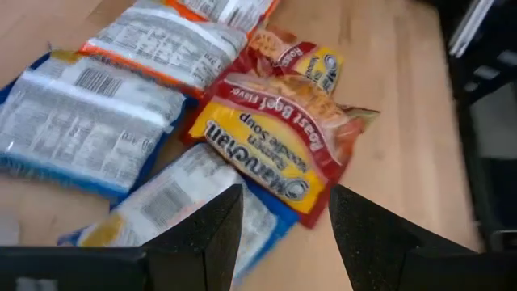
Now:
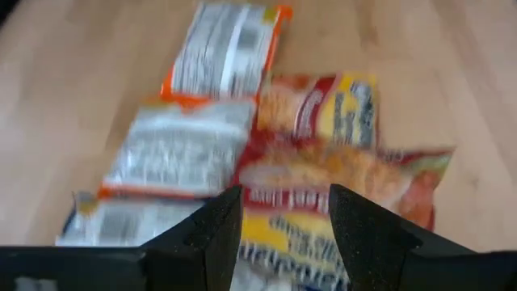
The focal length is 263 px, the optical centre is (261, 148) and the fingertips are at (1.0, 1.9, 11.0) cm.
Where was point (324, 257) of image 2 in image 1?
[272, 154]
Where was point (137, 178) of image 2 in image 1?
[126, 49]
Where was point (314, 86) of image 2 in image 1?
[299, 44]
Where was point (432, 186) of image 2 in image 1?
[359, 130]
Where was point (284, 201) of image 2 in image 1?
[258, 102]
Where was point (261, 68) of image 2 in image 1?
[260, 15]
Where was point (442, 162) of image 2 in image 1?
[370, 116]
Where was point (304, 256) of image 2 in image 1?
[257, 149]
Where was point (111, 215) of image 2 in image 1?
[92, 70]
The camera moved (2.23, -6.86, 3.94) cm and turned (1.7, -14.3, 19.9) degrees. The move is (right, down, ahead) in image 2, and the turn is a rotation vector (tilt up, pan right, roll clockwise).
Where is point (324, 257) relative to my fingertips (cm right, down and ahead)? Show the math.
Match in image 1: (272, 154)
Lens distortion: small
Corrected for the turn = (272, 154) rotated by (-1.7, 14.3, -19.9) degrees = (341, 146)
Parallax in y = 146 - 257 = -111 px
Pixels from centre = 146 - 148 = -2 px
Depth = (focal length · move down - pixels from centre · move ahead) / parallax = (263 · (-6.86) - (-2) · 3.94) / (-111) = (-1804.18 - (-7.88)) / (-111) = -1796.3 / (-111) = 16.2 cm
Right of the camera = (x - centre x) · depth / focal length = (324 - 261) · 16.2 / 263 = 3.9 cm
Down from the camera = (y - centre y) · depth / focal length = (257 - 148) · 16.2 / 263 = 6.7 cm
From the fingertips = (right, down, depth) - fingertips = (3.9, 6.7, 16.2) - (1.0, 1.9, 11.0) = (2.9, 4.8, 5.2) cm
If I closed now, would that point be between the fingertips? no
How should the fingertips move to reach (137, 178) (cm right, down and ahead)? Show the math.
Match in image 1: (126, 49)
Lens distortion: small
Corrected for the turn = (126, 49) rotated by (-1.7, 14.3, -19.9) degrees = (180, 103)
Parallax in y = 103 - 178 = -75 px
Pixels from centre = 103 - 148 = -45 px
Depth = (focal length · move down - pixels from centre · move ahead) / parallax = (263 · (-6.86) - (-45) · 3.94) / (-75) = (-1804.18 - (-177.3)) / (-75) = -1626.88 / (-75) = 21.7 cm
Right of the camera = (x - centre x) · depth / focal length = (137 - 261) · 21.7 / 263 = -10.2 cm
Down from the camera = (y - centre y) · depth / focal length = (178 - 148) · 21.7 / 263 = 2.5 cm
From the fingertips = (right, down, depth) - fingertips = (-10.2, 2.5, 21.7) - (1.0, 1.9, 11.0) = (-11.2, 0.6, 10.7) cm
If I closed now, would that point be between the fingertips? no
